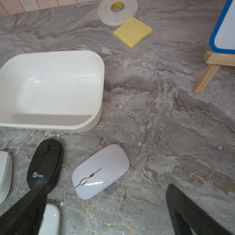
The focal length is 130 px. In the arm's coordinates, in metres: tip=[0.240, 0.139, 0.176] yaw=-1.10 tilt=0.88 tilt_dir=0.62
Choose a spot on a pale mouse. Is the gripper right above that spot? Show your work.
Pale mouse: pixel (100, 171)
Where the gripper would land: (122, 181)
Error right in the image ≈ -0.037 m
Error up in the image ≈ 0.017 m
Image right, in the arm's axes = (cos(yaw), sin(yaw)) = (cos(-1.10), sin(-1.10)) = (0.454, -0.891)
Image up, in the arm's axes = (-sin(yaw), cos(yaw)) = (0.891, 0.454)
Move = error right × image right + error up × image up = -0.037 × (0.454, -0.891) + 0.017 × (0.891, 0.454) = (-0.002, 0.041) m
Target = tip + move = (0.240, 0.139) + (-0.002, 0.041) = (0.238, 0.180) m
Distance to move = √((-0.002)² + 0.041²) = 0.041 m
Lined up (within 0.02 m)? 0.041 ≥ 0.02, so no
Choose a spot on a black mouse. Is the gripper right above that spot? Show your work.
Black mouse: pixel (45, 162)
Where the gripper would land: (122, 181)
Error right in the image ≈ -0.144 m
Error up in the image ≈ 0.030 m
Image right, in the arm's axes = (cos(yaw), sin(yaw)) = (cos(-1.10), sin(-1.10)) = (0.454, -0.891)
Image up, in the arm's axes = (-sin(yaw), cos(yaw)) = (0.891, 0.454)
Move = error right × image right + error up × image up = -0.144 × (0.454, -0.891) + 0.030 × (0.891, 0.454) = (-0.039, 0.142) m
Target = tip + move = (0.240, 0.139) + (-0.039, 0.142) = (0.201, 0.281) m
Distance to move = √((-0.039)² + 0.142²) = 0.147 m
Lined up (within 0.02 m)? 0.147 ≥ 0.02, so no
